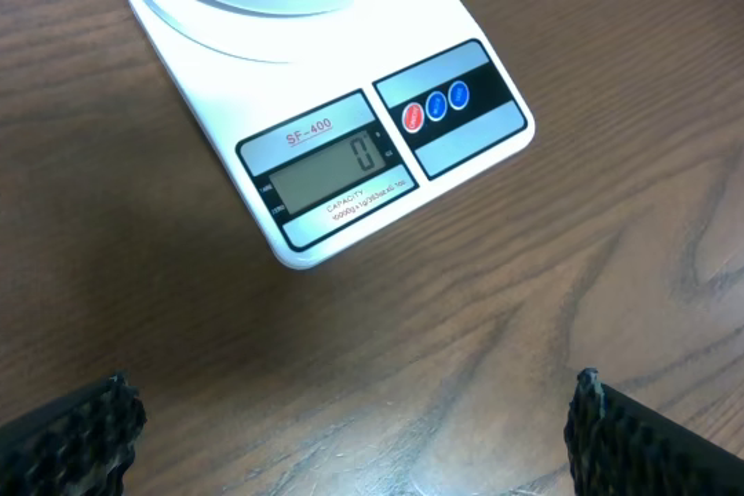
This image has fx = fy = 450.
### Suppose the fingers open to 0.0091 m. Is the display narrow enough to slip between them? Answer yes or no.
no

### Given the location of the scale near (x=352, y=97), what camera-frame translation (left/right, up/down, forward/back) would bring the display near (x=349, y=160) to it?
right: 0.001 m; up: 0.031 m; forward: 0.006 m

